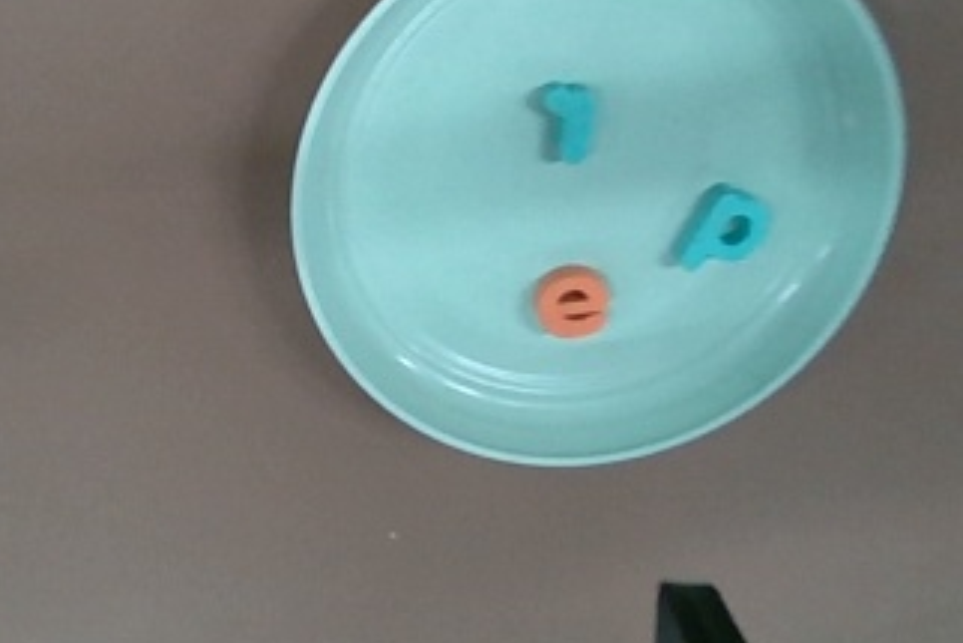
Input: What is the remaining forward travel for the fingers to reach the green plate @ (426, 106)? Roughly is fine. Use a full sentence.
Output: Ignoring sideways offset, the green plate @ (426, 106) is ahead of the fingertips along the tool axis by 21 centimeters.
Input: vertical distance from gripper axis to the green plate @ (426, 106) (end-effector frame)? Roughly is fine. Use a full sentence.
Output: In the gripper frame, the vertical correction needed to align with the green plate @ (426, 106) is 6 centimeters up.
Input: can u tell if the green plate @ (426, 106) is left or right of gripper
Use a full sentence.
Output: To center on the green plate @ (426, 106), the arm must translate right.
